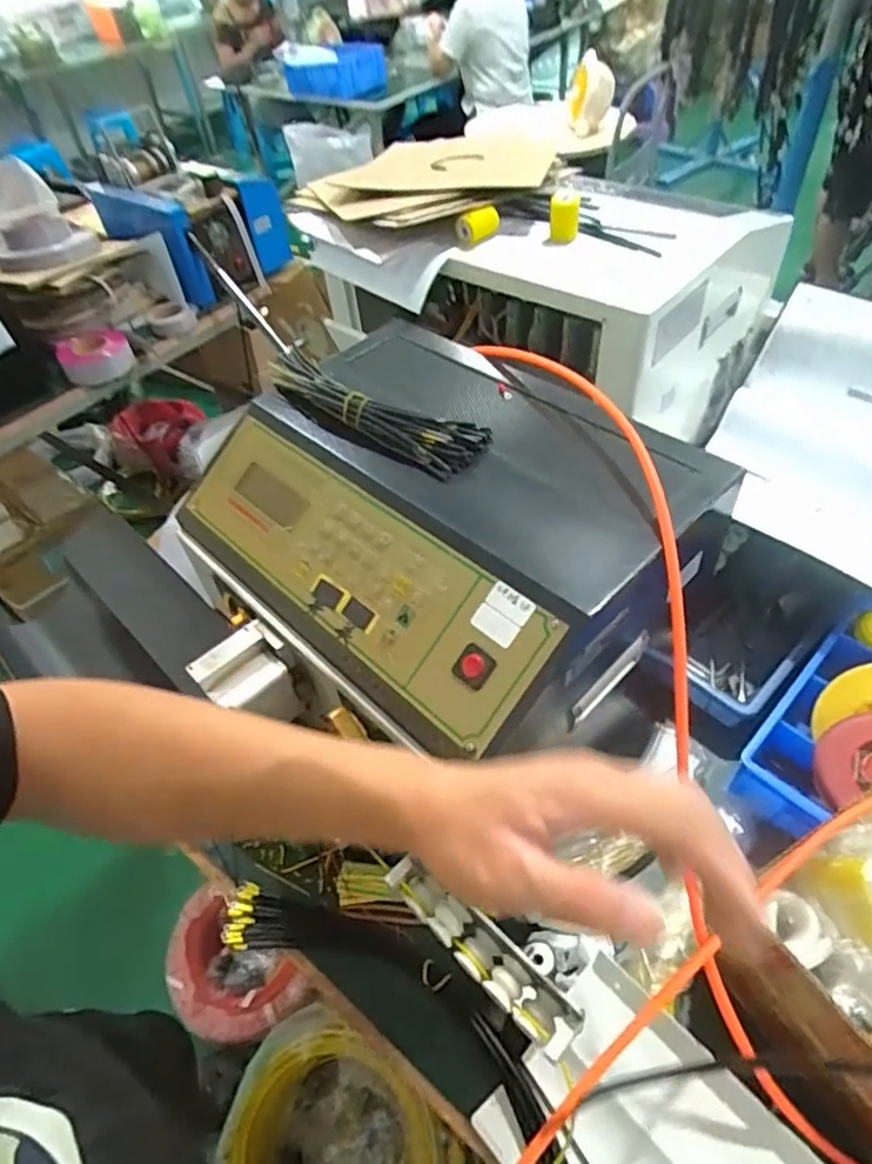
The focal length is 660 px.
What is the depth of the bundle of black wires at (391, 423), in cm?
65.0
